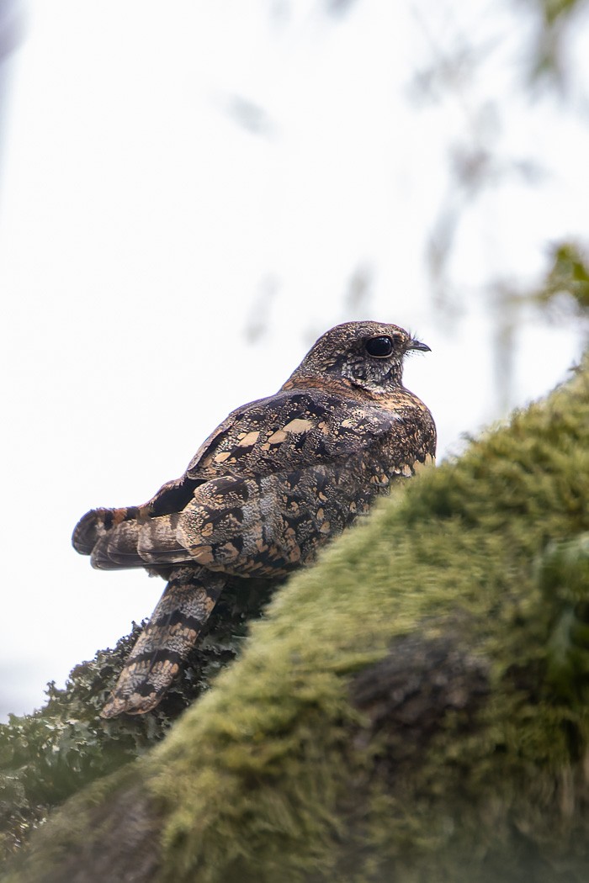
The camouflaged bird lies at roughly 55.9 cm from the camera.
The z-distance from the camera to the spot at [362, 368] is 71.4 cm.
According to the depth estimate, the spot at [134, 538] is 51.5 cm from the camera.
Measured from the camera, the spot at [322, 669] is 34.3 cm away.
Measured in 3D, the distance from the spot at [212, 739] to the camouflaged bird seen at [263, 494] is 22.2 cm.
